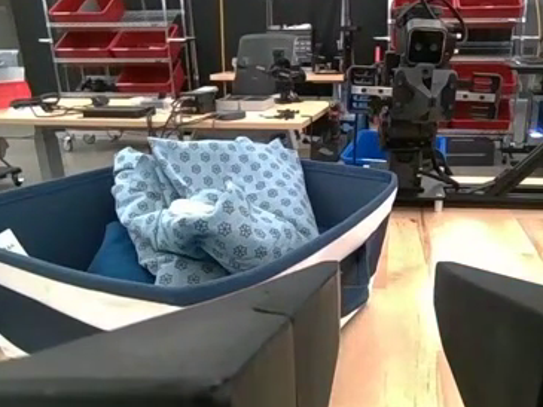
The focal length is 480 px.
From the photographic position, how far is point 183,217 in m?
0.338

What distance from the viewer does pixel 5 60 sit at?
2.542m

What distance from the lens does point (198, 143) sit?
0.465m

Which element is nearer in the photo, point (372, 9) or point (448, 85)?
point (448, 85)

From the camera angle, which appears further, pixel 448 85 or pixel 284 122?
pixel 284 122

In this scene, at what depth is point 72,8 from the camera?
402.2 centimetres

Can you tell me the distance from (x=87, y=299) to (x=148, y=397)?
0.265 meters

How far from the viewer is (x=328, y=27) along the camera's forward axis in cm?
371.0

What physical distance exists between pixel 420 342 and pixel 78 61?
13.792 ft

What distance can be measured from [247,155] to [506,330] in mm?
427

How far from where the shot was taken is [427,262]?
54.9 cm

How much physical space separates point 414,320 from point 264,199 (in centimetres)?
18.2

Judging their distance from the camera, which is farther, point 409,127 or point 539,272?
point 409,127

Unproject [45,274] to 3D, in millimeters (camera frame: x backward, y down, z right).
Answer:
(-297, 40, -127)

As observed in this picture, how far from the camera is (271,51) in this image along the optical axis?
273.7cm

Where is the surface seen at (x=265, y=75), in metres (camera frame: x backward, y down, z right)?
(-2.540, -0.669, -0.024)

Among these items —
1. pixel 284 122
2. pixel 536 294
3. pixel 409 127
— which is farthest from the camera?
pixel 284 122

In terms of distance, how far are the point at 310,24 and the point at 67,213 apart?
11.780 ft

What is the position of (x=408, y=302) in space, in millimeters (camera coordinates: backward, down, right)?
(-472, 100, 138)

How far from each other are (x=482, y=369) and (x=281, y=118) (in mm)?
2032

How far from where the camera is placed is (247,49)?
2.830 metres

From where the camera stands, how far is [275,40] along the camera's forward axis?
272.6 centimetres

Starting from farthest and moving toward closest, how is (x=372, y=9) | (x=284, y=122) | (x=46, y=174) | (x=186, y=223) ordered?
1. (x=372, y=9)
2. (x=46, y=174)
3. (x=284, y=122)
4. (x=186, y=223)
